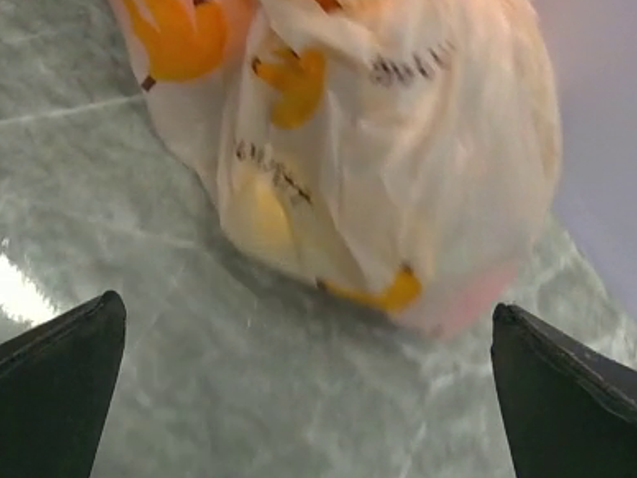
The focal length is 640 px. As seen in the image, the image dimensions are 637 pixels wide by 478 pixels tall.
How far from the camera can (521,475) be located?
12.7 cm

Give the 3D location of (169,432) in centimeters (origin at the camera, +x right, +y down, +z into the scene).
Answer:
(-7.4, 9.7, 32.2)

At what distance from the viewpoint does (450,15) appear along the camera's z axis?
9.06 inches

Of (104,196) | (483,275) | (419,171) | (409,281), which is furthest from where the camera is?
(104,196)

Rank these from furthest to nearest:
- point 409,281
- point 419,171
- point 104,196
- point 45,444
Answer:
point 104,196, point 409,281, point 419,171, point 45,444

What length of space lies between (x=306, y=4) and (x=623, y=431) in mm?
191

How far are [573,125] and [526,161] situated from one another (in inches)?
6.18

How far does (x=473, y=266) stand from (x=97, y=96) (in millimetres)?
207

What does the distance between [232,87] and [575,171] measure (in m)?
0.25

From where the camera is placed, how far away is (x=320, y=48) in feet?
0.78

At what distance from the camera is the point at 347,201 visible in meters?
0.25

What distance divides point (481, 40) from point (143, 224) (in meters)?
0.19

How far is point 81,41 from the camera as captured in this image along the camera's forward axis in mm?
332

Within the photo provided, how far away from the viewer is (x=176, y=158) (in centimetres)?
34.4

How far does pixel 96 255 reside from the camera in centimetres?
31.9

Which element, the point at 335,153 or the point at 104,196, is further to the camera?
the point at 104,196

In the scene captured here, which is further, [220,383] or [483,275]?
[220,383]

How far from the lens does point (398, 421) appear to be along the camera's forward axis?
0.38 meters

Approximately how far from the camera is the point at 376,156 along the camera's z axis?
239 millimetres

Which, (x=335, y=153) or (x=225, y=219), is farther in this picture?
(x=225, y=219)

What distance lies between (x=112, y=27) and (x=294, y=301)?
0.18m

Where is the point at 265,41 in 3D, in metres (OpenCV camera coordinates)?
(-0.022, -0.082, 0.267)

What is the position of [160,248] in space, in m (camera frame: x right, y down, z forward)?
(-0.082, 0.005, 0.333)
